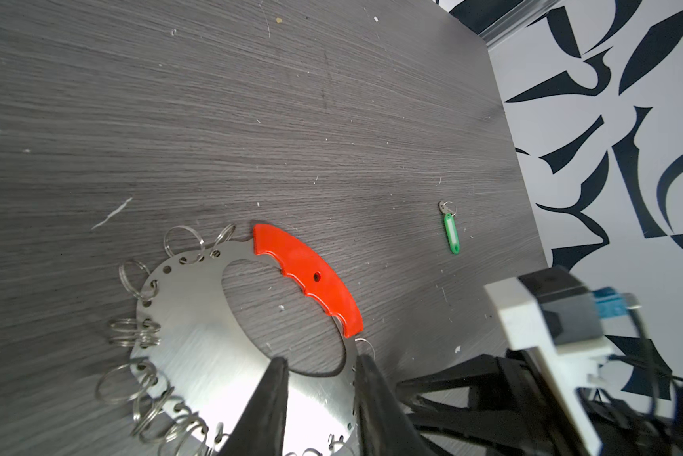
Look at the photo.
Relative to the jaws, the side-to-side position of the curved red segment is 1.0 cm to the left.
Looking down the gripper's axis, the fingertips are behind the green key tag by 22.9 cm.
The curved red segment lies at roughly 20.1 cm from the camera.
